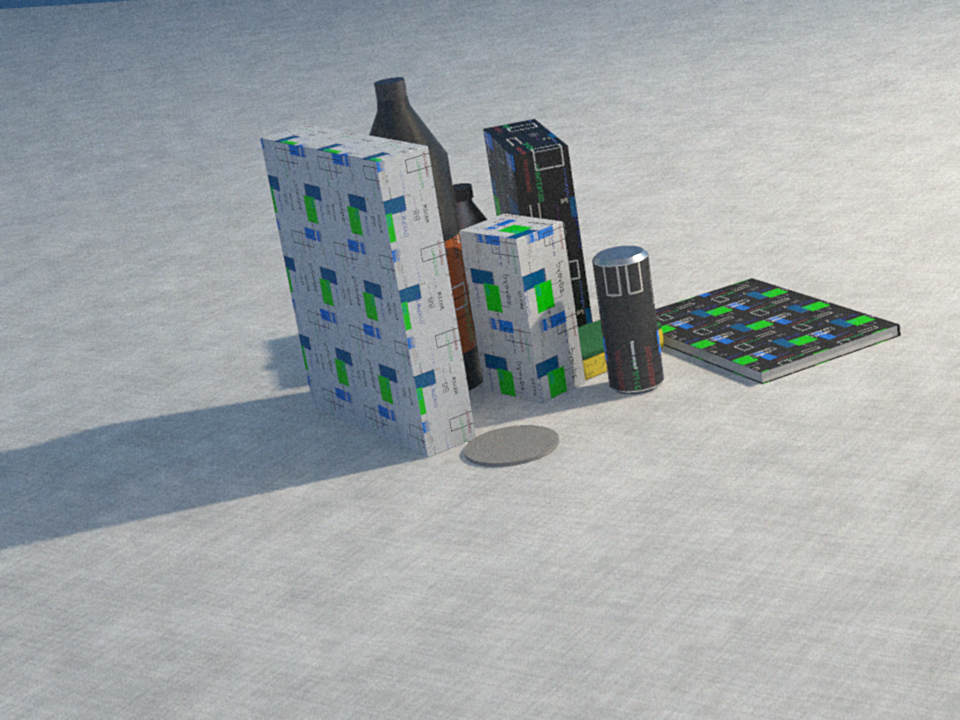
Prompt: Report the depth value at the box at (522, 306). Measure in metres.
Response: I'd estimate 1.72 meters.

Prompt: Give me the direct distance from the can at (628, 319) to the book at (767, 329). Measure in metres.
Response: Around 0.18 meters.

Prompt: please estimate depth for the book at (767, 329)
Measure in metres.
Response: About 1.81 meters.

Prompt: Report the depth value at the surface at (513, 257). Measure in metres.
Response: 1.71 meters.

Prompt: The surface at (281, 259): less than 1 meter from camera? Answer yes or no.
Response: No

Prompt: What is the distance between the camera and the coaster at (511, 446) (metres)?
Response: It's 1.65 meters away.

